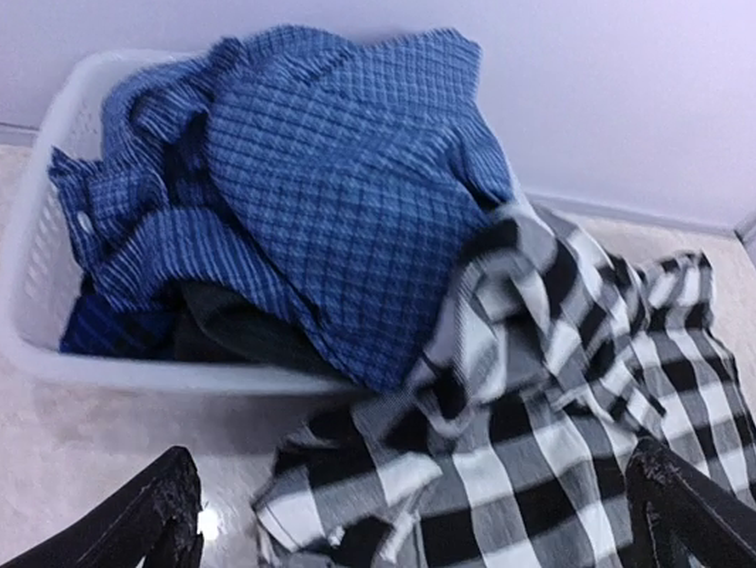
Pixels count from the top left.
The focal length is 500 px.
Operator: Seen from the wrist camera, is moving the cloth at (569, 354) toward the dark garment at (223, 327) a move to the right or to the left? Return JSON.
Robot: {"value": "left"}
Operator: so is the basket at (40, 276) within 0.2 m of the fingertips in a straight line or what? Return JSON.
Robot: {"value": false}
